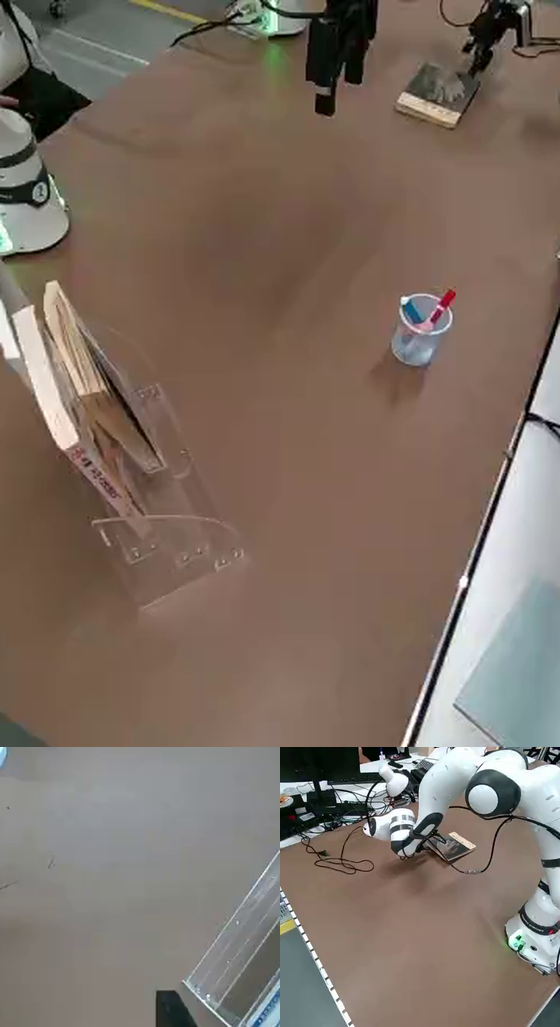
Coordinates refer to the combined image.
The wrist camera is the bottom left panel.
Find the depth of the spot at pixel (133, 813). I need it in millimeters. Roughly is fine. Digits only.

614

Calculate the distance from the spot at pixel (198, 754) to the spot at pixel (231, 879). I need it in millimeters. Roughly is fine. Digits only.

191

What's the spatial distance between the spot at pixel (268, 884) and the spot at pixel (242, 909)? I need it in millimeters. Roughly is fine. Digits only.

54

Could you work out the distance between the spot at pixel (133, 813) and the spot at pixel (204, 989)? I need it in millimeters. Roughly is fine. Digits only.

282

